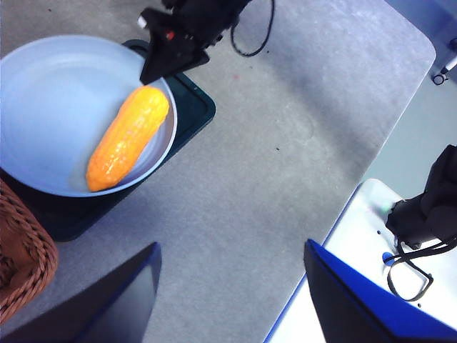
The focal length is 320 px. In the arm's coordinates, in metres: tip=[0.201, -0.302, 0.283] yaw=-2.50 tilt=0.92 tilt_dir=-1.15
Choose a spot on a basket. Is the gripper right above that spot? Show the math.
Basket: at (27, 248)
Where the gripper would land: (168, 322)
Error right in the picture ≈ -0.134 m
Error up in the picture ≈ 0.051 m
Picture right, in the arm's axes = (cos(yaw), sin(yaw)) = (cos(-2.50), sin(-2.50)) = (-0.801, -0.598)
Picture up, in the arm's axes = (-sin(yaw), cos(yaw)) = (0.598, -0.801)
Move = error right × picture right + error up × picture up = -0.134 × (-0.801, -0.598) + 0.051 × (0.598, -0.801) = (0.138, 0.039) m
Target = tip + move = (0.201, -0.302) + (0.138, 0.039) = (0.339, -0.263) m
Length of the move = √(0.138² + 0.039²) = 0.143 m
Lined up (within 0.02 m)? 0.143 ≥ 0.02, so no
